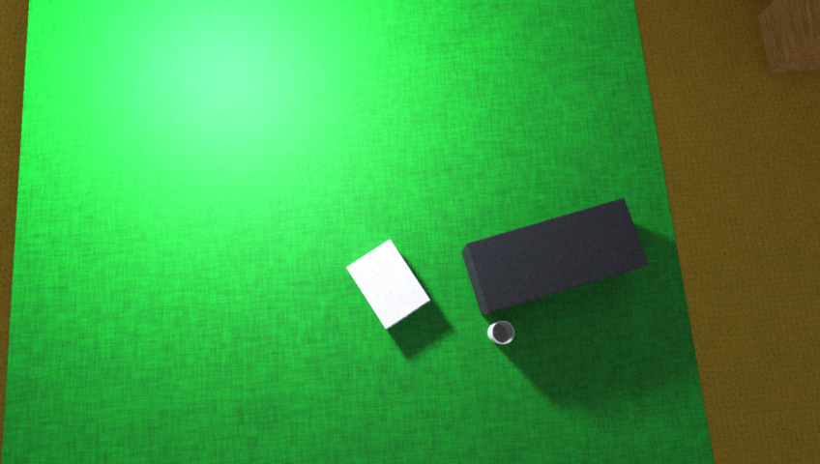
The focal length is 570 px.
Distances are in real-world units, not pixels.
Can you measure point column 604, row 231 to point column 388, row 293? around 11.9 inches
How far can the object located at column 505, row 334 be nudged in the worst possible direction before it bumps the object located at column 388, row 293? around 3.6 inches
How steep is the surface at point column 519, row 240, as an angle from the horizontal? around 0°
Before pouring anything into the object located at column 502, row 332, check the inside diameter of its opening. around 1.1 inches
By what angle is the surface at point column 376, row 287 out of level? around 0°
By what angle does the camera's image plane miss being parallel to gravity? around 79°
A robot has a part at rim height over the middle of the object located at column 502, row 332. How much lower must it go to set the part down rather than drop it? around 1.8 inches
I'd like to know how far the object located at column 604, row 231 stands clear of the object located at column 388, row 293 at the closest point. around 2.6 inches
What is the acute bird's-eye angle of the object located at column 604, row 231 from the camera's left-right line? around 16°
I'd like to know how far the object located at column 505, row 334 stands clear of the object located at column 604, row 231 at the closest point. around 0.6 inches
